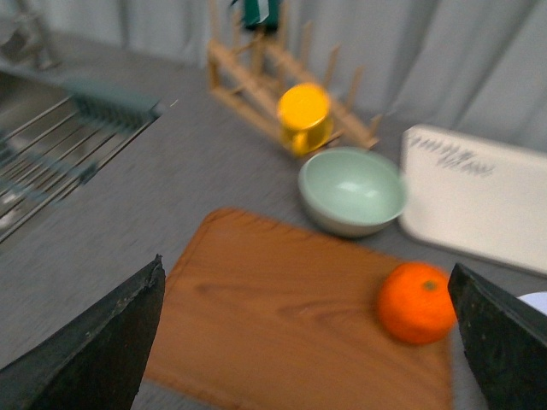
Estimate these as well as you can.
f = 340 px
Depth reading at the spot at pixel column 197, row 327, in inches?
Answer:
13.6 inches
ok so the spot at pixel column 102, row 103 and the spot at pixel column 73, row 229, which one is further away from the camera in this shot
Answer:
the spot at pixel column 102, row 103
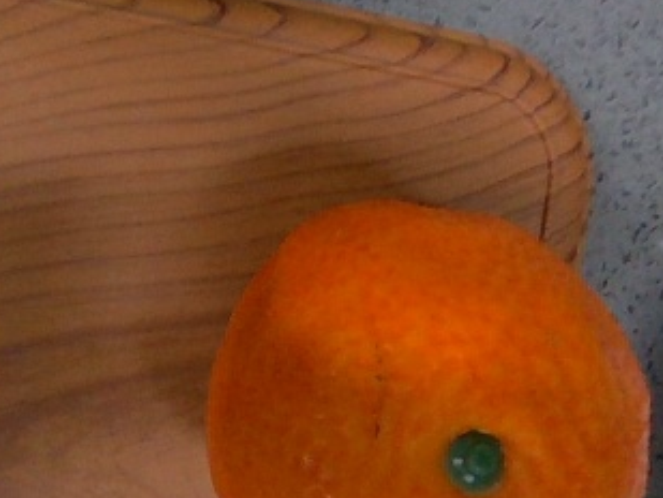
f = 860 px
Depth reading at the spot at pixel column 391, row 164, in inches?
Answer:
7.7 inches
